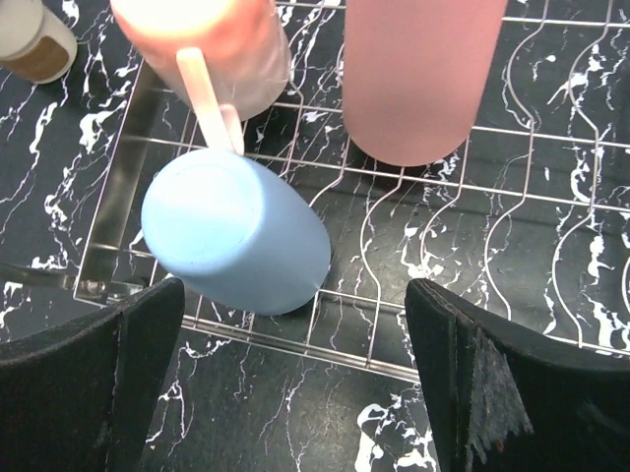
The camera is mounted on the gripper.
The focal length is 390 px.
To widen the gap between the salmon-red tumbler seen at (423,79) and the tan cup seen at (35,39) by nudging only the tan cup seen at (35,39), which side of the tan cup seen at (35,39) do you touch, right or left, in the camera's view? right
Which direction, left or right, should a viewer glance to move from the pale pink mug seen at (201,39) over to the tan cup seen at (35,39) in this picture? left
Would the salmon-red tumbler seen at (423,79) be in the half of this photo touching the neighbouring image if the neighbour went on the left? no
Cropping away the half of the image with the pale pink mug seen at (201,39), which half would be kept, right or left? right
